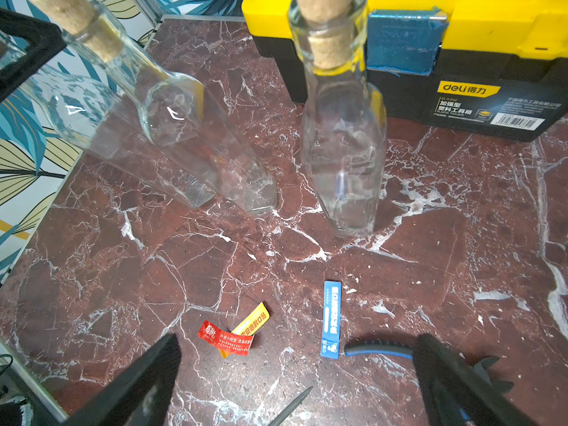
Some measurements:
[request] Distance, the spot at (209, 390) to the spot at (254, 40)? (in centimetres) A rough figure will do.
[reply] Estimated: 41 centimetres.
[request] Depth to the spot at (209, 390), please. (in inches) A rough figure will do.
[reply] About 12 inches from the camera.
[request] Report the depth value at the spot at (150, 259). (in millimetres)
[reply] The camera is 401 millimetres from the spot at (150, 259).
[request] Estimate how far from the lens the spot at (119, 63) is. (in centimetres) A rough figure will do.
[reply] Depth: 15 centimetres.
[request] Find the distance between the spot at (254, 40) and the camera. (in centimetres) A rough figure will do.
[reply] It's about 29 centimetres away.
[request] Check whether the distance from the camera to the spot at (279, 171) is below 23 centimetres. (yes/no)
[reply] No
